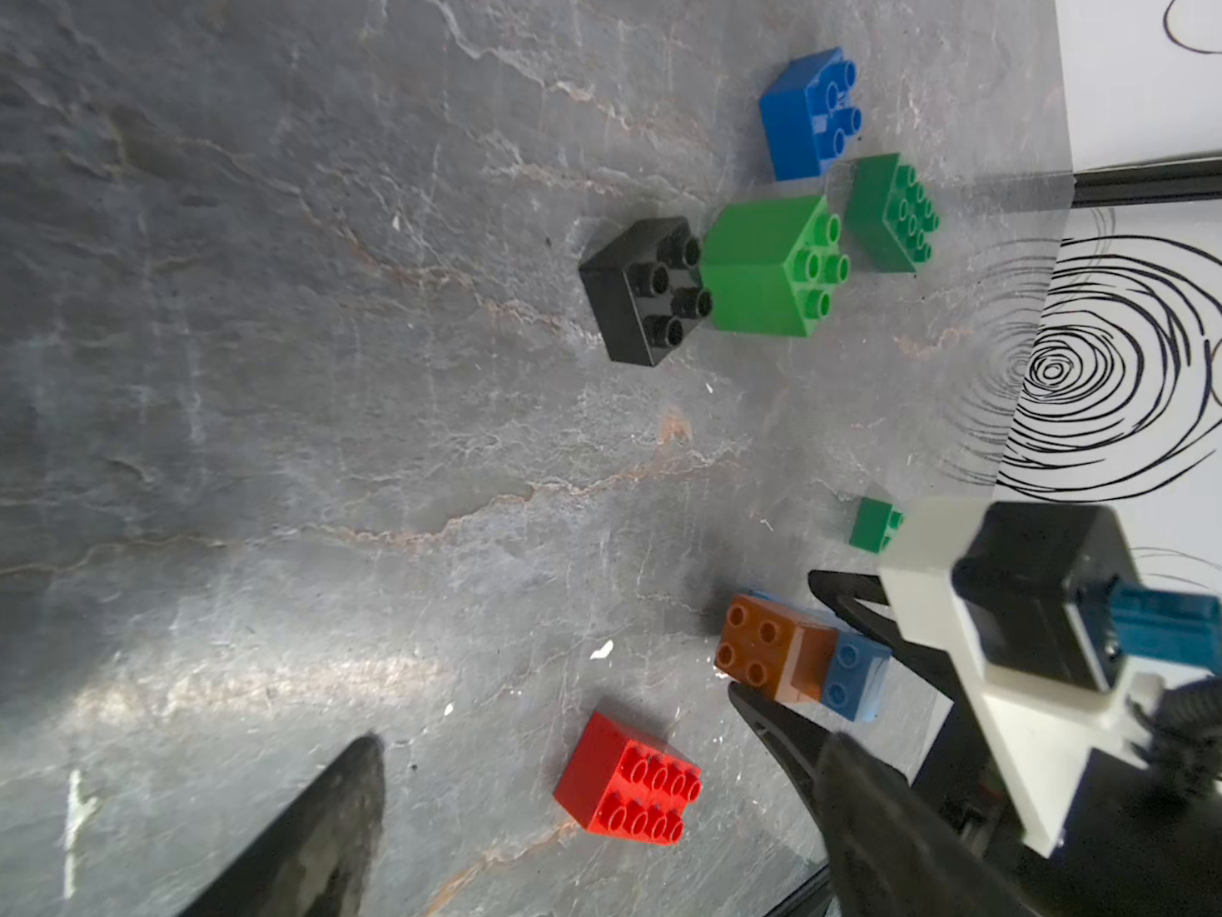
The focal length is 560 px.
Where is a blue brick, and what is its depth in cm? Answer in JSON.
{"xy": [811, 115], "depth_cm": 20.6}
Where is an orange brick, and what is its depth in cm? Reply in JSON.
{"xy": [777, 646], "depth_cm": 23.7}
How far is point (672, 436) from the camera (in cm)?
21.5
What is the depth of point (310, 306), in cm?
11.9
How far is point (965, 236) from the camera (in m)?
0.417
